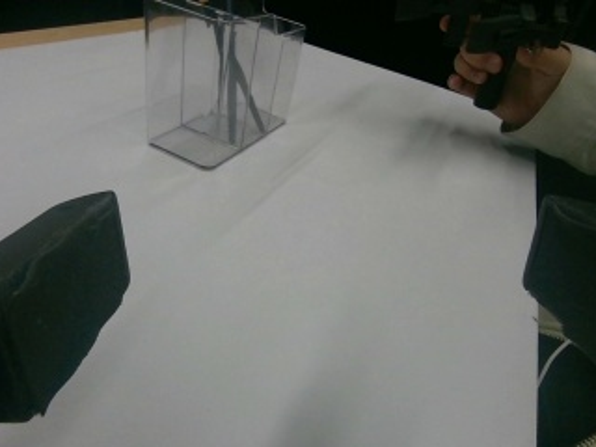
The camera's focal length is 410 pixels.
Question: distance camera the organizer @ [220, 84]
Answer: It's about 257mm away.

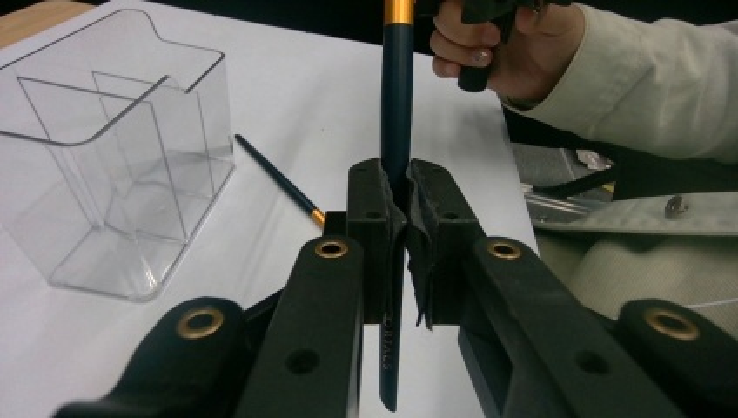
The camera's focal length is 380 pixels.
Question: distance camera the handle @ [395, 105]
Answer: It's about 91mm away.

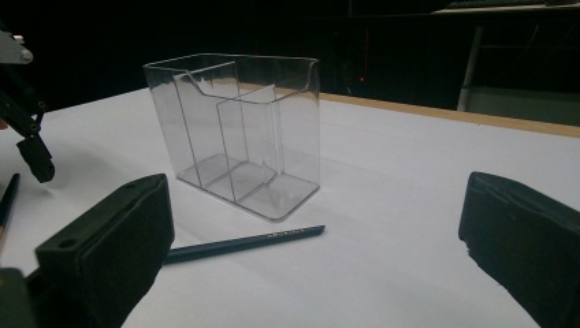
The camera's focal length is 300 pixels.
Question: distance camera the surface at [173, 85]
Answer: It's about 214mm away.

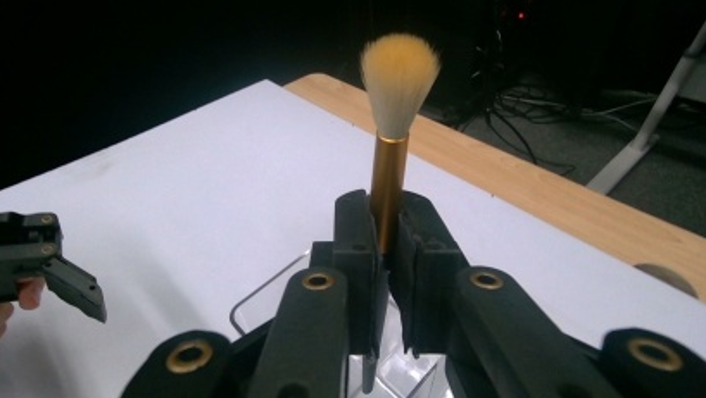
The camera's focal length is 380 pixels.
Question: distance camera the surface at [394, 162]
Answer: It's about 88mm away.

